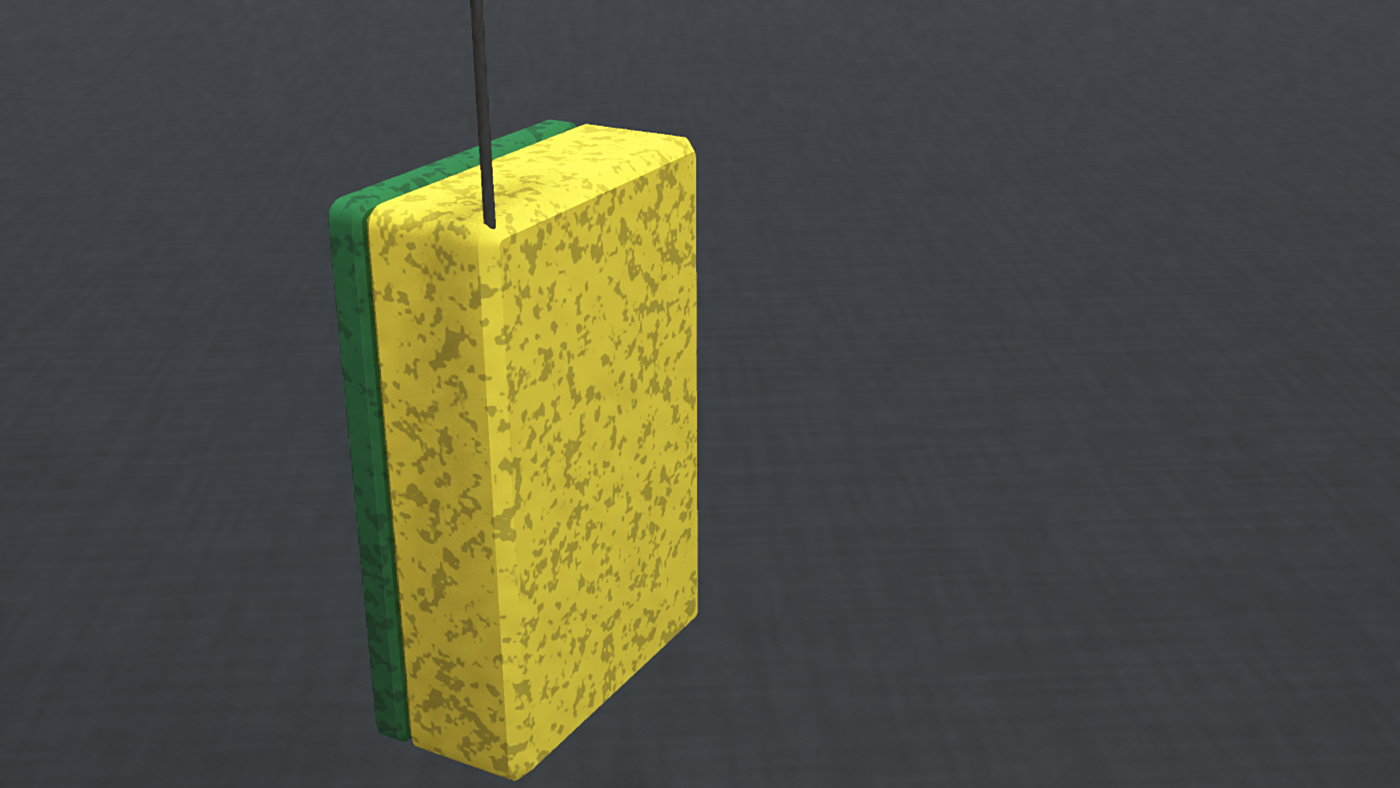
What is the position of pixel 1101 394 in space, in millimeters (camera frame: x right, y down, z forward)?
(137, 0, 557)

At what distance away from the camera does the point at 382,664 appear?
0.251 meters

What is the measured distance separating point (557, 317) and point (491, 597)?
41 millimetres

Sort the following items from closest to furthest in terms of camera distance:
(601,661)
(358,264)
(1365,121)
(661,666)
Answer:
(358,264) → (601,661) → (661,666) → (1365,121)

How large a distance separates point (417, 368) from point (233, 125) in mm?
736

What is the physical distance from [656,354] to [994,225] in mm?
500

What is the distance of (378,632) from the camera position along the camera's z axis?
24.8 centimetres

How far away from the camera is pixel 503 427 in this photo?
8.81 inches

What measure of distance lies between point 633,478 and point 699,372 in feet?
1.049

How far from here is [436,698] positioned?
247 mm

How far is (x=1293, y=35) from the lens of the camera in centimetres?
112.8

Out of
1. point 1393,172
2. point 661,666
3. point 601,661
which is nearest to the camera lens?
point 601,661

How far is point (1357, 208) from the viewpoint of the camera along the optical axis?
0.753 m

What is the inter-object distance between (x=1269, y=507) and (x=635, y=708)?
209 mm

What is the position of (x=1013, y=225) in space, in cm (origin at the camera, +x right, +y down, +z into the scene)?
(14.1, -7.6, 73.3)

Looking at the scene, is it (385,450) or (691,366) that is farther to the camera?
(691,366)

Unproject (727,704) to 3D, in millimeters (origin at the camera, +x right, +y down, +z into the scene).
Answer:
(7, 74, 388)

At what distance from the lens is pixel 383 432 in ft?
0.773

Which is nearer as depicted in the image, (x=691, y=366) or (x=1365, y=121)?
(x=691, y=366)

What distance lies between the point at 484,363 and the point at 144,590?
0.843 ft

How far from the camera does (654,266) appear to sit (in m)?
0.252

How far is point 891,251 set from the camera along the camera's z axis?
0.700 metres

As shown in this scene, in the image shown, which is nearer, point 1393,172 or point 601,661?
point 601,661
